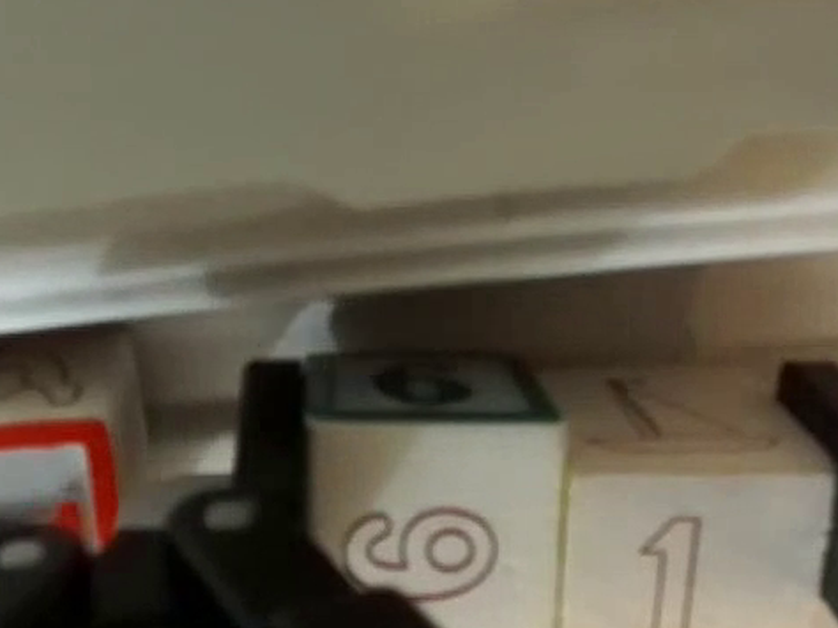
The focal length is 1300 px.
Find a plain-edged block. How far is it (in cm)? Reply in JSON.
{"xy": [700, 483], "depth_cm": 14.2}
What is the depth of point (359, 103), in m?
0.164
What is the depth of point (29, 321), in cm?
13.4
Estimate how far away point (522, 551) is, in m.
0.146
